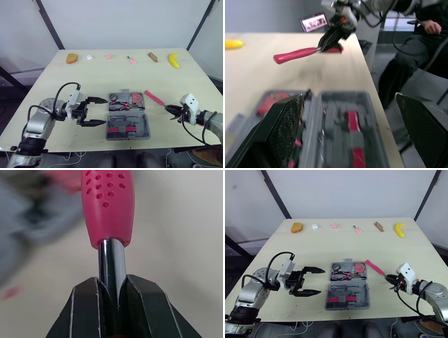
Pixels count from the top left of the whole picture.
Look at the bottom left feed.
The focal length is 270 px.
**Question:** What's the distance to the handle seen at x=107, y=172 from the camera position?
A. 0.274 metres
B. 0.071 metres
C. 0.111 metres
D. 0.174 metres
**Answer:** C. 0.111 metres

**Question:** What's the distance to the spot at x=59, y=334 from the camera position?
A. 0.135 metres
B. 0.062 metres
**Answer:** B. 0.062 metres

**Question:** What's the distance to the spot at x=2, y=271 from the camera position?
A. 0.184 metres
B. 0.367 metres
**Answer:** A. 0.184 metres

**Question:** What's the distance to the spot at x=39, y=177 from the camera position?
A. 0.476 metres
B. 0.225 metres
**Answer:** B. 0.225 metres

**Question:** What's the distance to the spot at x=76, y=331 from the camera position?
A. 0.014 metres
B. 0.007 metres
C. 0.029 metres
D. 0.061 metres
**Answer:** D. 0.061 metres

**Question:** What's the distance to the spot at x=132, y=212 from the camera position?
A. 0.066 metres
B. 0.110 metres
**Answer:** B. 0.110 metres

